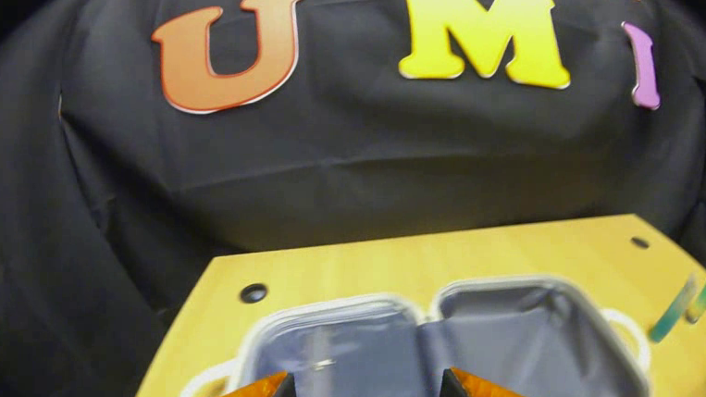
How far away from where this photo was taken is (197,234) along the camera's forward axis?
54.6 centimetres

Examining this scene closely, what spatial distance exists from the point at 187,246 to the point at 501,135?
2.217ft

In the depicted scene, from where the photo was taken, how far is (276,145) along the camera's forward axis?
0.493 m

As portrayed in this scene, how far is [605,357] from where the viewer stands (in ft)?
0.609

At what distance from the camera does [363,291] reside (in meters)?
0.425

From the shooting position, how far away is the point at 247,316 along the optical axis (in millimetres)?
384

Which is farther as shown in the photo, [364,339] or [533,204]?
[533,204]

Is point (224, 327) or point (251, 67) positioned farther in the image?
point (251, 67)

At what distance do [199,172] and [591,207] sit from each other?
868mm

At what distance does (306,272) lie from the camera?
487 mm

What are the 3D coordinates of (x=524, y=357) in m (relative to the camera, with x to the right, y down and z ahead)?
(0.203, 0.203, 0.253)

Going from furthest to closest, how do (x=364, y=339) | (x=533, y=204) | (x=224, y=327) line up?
(x=533, y=204)
(x=224, y=327)
(x=364, y=339)

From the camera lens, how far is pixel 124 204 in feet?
1.619

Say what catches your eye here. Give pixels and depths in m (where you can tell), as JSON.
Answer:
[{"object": "blurred teal skin care bottle", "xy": [692, 296]}, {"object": "wooden table", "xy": [428, 254], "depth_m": 0.505}, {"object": "small suitcase", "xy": [373, 379], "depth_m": 0.223}]

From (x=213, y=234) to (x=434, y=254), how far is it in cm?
43.7

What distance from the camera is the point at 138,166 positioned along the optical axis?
48.0 cm

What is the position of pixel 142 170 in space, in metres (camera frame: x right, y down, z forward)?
(-0.422, -0.088, 0.485)

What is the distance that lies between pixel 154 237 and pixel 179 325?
0.268m
